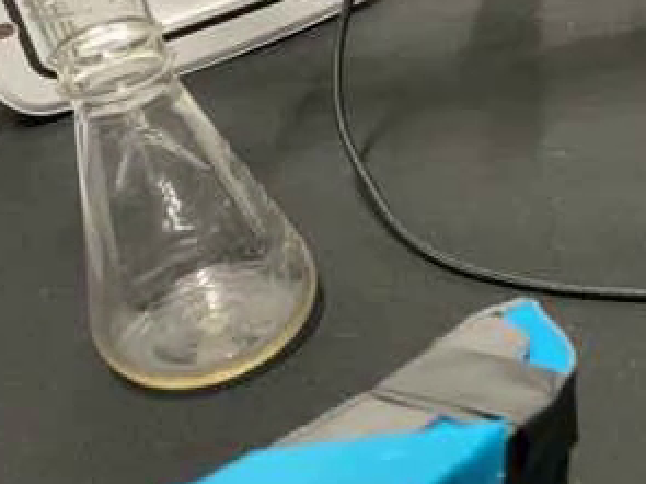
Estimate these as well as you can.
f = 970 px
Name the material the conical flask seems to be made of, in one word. Glass
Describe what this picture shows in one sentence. A clear conical flask stands on a dark surface near a thin black cable, with a blue and grey gripper finger in the foreground and part of a pale object with a dark line at the top left.
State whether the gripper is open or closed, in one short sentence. It's not clear from this view, since only part of the gripper can be seen.
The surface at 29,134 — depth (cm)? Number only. 58.0
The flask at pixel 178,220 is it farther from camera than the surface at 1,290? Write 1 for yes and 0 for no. 0
